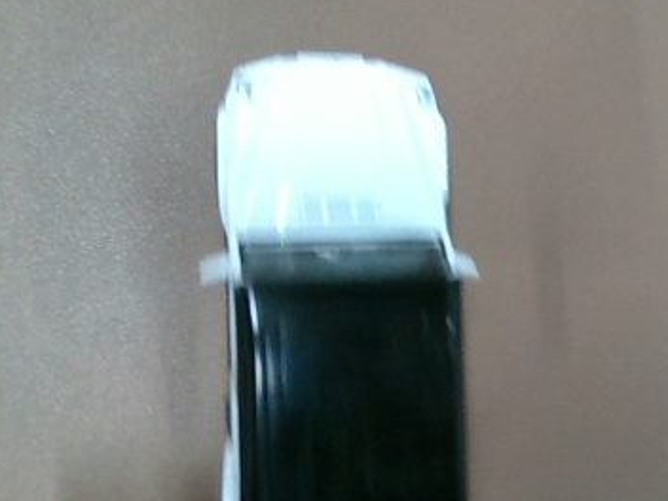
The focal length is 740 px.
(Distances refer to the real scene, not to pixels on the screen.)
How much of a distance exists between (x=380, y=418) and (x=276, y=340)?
2.2 centimetres

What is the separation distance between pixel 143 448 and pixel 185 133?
0.07m

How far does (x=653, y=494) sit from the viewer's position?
0.18 m

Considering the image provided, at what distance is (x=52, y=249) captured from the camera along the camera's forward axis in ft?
0.57

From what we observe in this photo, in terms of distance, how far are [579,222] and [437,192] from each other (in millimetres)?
65

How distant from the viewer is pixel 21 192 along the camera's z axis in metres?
0.17

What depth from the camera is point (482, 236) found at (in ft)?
0.59

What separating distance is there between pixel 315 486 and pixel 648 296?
0.11 m

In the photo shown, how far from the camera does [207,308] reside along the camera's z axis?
0.572 ft

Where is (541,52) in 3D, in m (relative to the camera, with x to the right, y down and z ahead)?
(0.053, -0.051, 0.183)

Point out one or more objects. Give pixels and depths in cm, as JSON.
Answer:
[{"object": "black roof", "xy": [348, 443], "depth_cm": 12.4}]

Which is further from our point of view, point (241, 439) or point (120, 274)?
point (120, 274)

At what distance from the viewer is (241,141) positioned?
13.4 centimetres

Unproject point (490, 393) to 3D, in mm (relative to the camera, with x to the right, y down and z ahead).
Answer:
(39, 35, 178)

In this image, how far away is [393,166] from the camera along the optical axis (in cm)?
13.2

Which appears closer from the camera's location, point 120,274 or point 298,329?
point 298,329

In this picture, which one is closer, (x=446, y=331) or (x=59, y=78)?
(x=446, y=331)

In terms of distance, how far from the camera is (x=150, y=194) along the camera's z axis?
175mm
